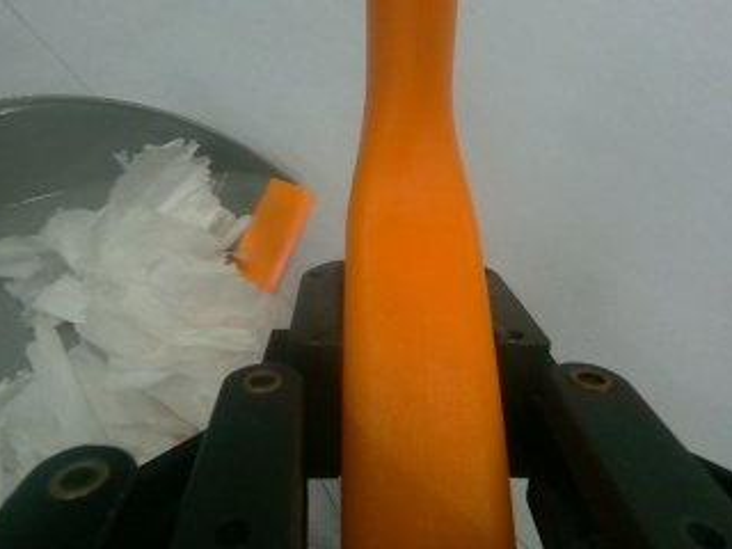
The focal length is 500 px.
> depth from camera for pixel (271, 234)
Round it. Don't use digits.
seventeen centimetres
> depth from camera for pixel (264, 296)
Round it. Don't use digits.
seventeen centimetres
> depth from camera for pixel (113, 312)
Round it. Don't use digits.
sixteen centimetres
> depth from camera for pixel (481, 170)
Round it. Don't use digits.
eighteen centimetres
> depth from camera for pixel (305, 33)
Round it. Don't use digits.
twenty-three centimetres
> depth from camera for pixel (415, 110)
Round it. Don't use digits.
ten centimetres
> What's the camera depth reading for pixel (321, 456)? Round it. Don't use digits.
eight centimetres
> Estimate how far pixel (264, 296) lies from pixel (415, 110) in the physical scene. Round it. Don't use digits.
nine centimetres
